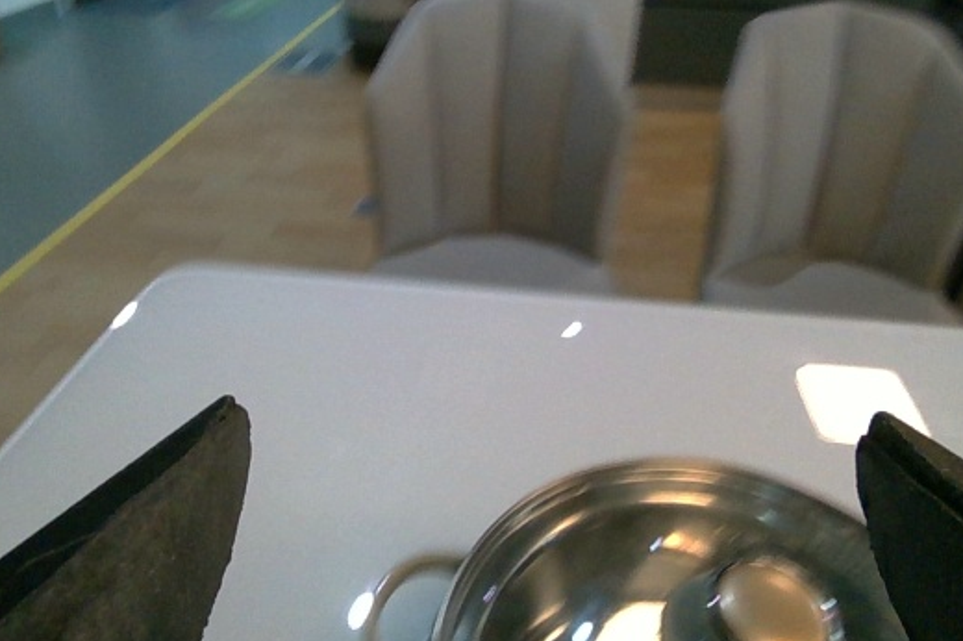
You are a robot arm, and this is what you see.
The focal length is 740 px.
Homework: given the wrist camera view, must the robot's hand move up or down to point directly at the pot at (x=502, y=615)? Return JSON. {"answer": "down"}
